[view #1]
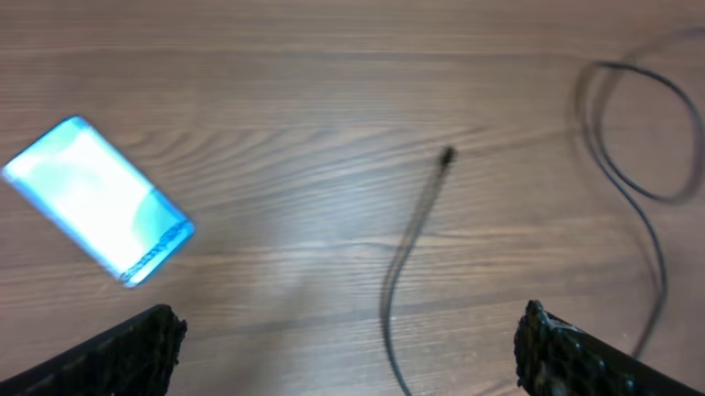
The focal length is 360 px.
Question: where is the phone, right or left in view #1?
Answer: Left.

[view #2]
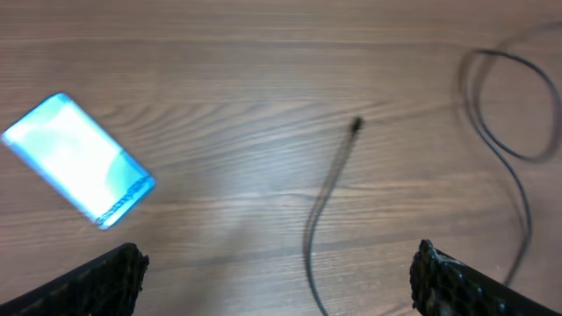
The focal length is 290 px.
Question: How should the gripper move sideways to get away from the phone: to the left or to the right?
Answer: Right.

